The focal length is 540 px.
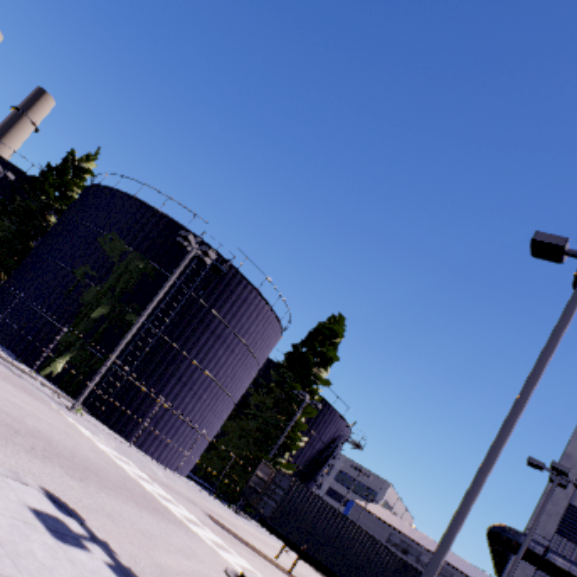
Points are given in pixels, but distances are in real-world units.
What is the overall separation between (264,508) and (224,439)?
58.9 feet

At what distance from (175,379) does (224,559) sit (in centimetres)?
1623

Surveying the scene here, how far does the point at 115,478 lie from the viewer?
51.4ft

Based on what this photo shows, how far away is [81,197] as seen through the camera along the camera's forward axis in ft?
117

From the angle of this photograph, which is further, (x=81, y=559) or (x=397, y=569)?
(x=397, y=569)

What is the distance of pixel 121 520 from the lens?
36.6 feet

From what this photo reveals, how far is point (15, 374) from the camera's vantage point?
74.1ft

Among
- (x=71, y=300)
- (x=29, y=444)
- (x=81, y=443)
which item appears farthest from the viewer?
(x=71, y=300)

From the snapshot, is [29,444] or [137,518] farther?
[137,518]

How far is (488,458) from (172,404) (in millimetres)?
23759

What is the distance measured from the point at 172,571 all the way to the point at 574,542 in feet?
68.4

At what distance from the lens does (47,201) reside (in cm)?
3931

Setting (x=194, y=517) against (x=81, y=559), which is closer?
(x=81, y=559)

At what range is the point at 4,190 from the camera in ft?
142

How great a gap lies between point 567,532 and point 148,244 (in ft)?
81.6

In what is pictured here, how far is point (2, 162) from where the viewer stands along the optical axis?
43.9 metres

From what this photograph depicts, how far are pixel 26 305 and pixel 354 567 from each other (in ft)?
75.0

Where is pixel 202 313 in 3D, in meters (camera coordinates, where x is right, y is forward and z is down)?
(-5.47, 32.32, 1.52)

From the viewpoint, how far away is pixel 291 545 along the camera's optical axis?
25674 millimetres

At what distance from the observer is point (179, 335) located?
31.5m

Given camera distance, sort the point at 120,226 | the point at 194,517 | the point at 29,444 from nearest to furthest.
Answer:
1. the point at 29,444
2. the point at 194,517
3. the point at 120,226

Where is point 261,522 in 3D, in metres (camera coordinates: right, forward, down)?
(-1.54, 26.28, 11.37)

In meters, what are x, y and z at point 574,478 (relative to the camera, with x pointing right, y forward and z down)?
(12.13, 26.04, 8.33)
